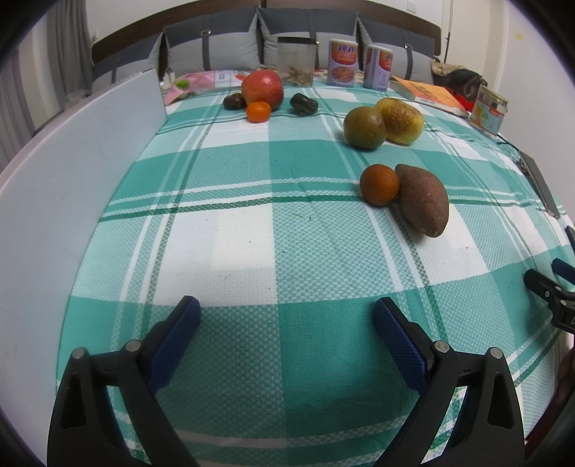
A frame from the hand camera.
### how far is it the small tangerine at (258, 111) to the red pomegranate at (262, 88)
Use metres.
0.041

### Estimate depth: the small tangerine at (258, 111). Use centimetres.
24.7

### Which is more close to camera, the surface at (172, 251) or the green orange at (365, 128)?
surface at (172, 251)

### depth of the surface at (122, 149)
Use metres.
0.188

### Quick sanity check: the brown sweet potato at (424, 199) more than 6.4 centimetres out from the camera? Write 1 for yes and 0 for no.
1

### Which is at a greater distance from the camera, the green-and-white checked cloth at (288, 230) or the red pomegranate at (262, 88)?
red pomegranate

